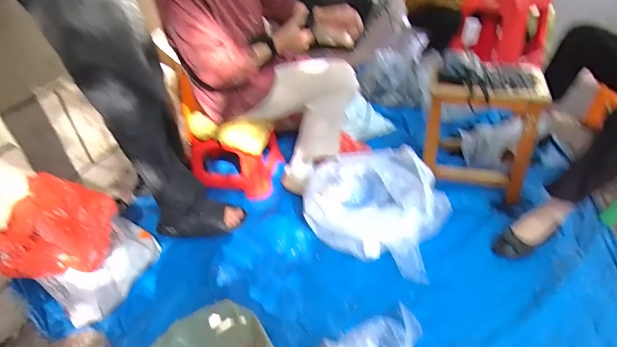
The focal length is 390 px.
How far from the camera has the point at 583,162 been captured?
37.69 inches

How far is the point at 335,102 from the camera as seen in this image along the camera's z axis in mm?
1313

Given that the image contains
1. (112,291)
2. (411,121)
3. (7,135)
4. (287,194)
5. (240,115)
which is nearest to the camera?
(7,135)

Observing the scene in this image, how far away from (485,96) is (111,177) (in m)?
1.331

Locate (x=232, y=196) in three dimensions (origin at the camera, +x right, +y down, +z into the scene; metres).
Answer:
(-0.266, 0.079, 1.354)

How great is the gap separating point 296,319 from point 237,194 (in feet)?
1.701

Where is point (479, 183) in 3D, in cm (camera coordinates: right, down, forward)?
(58.2, 3.5, 132.1)

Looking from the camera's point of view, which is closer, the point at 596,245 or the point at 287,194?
the point at 596,245

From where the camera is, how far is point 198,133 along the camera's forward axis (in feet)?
4.168

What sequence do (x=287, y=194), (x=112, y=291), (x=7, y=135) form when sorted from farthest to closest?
(x=287, y=194)
(x=112, y=291)
(x=7, y=135)

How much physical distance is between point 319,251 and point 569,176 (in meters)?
0.692

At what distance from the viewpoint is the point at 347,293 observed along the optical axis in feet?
3.448

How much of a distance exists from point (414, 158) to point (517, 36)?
1008 millimetres

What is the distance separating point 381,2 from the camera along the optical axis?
7.610 ft

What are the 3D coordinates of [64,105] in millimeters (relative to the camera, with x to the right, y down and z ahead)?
(-808, -227, 1288)

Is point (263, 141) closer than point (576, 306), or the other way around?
point (576, 306)

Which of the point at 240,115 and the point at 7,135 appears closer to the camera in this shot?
the point at 7,135

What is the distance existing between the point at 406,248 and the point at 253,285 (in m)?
0.438

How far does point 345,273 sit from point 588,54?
104.1cm

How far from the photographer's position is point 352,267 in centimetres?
111.3

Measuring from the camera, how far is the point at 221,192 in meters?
1.343

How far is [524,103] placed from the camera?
1.087 m

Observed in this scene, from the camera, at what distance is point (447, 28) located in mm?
1973
